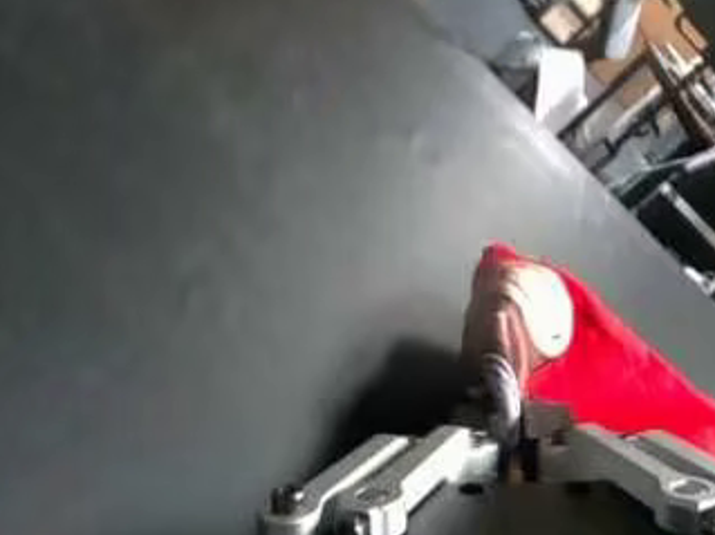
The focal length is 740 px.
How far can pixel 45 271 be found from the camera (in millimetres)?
185

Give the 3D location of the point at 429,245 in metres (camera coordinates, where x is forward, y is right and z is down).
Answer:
(0.329, 0.033, -0.010)

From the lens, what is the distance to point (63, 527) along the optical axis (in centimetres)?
15.1

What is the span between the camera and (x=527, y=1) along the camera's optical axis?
569.8 cm

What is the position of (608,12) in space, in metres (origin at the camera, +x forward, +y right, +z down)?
(3.453, 1.239, -1.265)

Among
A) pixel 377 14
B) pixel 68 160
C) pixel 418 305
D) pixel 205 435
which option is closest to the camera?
pixel 205 435

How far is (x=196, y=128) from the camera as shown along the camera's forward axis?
262mm

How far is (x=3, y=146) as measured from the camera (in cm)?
20.1

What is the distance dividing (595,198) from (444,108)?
0.571 ft

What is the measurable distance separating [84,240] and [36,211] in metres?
0.013

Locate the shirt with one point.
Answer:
(626, 374)

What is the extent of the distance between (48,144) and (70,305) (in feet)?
0.174

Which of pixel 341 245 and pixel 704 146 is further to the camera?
pixel 704 146

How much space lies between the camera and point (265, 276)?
0.237 meters

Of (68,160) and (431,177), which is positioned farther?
(431,177)

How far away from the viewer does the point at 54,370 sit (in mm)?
171

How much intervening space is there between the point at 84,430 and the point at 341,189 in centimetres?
16.2

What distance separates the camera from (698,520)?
0.149 m
